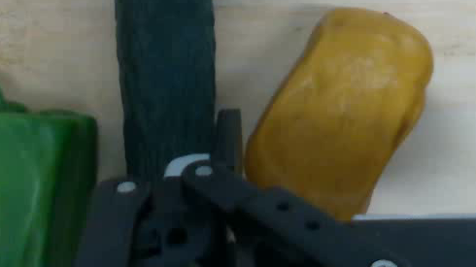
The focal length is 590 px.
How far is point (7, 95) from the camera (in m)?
0.261
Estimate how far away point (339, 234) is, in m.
0.103
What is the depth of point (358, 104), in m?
0.210
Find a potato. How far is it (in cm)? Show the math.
Location: (347, 107)
Endpoints: (286, 78), (400, 143)
Size in pixels = √((400 − 286)² + (143 − 78)²) = 131 px
Actual size ≈ 4.7 cm
Depth = focal length × actual size / size in pixels = 590 × 4.7 / 131 = 21.2 cm
